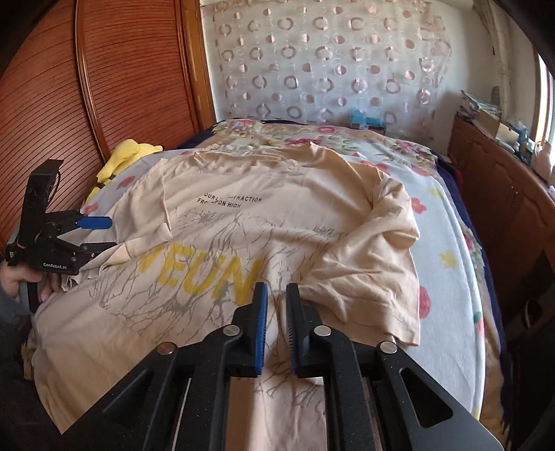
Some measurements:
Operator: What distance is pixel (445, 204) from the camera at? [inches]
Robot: 9.2 in
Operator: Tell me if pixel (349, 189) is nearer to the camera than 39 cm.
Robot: yes
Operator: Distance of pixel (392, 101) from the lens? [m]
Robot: 1.397 m
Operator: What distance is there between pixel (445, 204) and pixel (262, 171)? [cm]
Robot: 27.7 cm
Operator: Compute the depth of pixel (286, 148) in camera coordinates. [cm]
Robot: 36.2 cm
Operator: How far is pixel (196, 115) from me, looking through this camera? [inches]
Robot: 47.3 in
